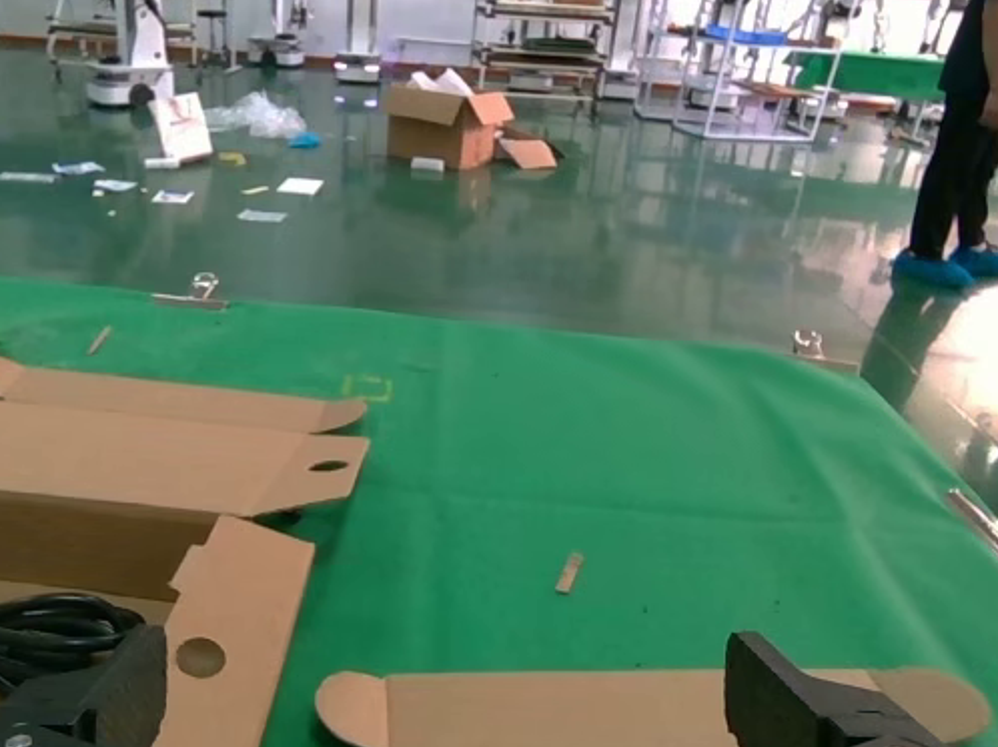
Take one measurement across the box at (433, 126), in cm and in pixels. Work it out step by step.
Actual span ≈ 56.6 cm
Edge pixels: (389, 123), (495, 132)
Apparent span = √((495 - 389)² + (132 - 123)²) = 106 px
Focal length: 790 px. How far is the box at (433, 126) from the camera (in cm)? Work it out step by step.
Distance from the camera = focal length × actual span / apparent span = 790 × 56.6 / 106 = 421.8 cm
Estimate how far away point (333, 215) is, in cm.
339.0
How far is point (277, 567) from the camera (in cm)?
36.1
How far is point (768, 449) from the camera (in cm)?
58.0
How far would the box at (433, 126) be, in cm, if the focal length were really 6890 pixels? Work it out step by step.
Distance from the camera = focal length × actual span / apparent span = 6890 × 56.6 / 106 = 3679.0 cm
